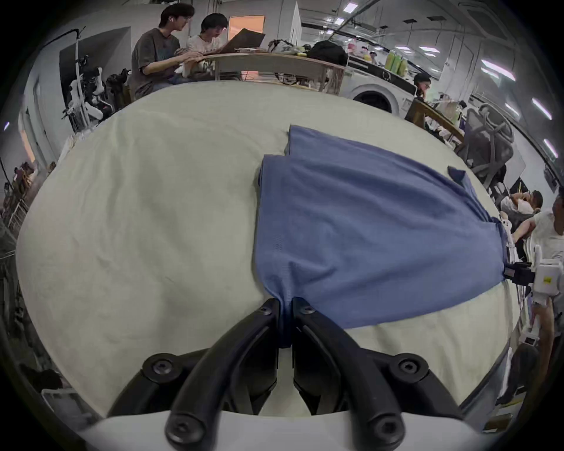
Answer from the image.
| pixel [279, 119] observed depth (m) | 0.273 |
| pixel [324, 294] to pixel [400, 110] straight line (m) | 1.497 |
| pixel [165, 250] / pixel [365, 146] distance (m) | 0.280 |
